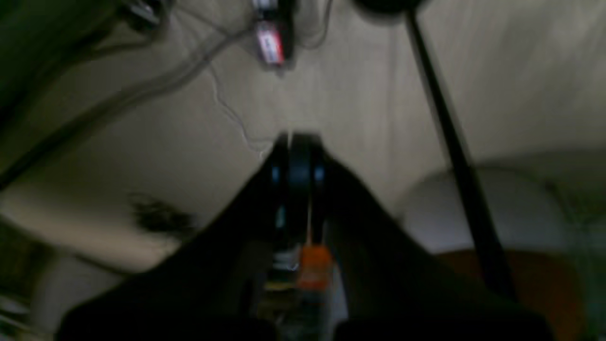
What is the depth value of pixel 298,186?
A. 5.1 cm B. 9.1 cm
B

